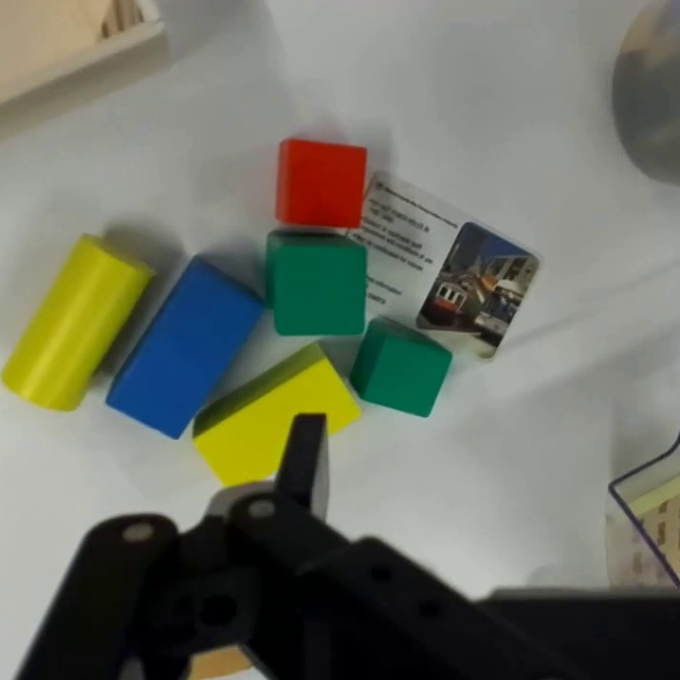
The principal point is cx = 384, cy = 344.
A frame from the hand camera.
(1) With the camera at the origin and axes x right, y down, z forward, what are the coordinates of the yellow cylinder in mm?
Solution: (-98, -22, 239)
